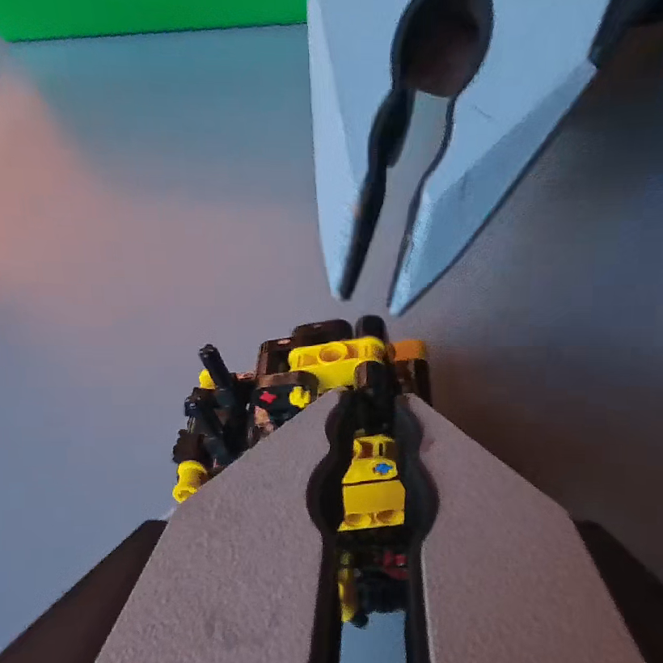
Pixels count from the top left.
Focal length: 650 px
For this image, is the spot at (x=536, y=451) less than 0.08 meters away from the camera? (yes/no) no
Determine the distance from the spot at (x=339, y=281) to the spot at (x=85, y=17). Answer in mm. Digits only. 331
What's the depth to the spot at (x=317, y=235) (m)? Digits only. 0.270
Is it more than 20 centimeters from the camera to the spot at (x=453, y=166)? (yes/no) no
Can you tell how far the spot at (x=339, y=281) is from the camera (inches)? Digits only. 6.1
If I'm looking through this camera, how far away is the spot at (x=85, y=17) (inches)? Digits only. 16.3
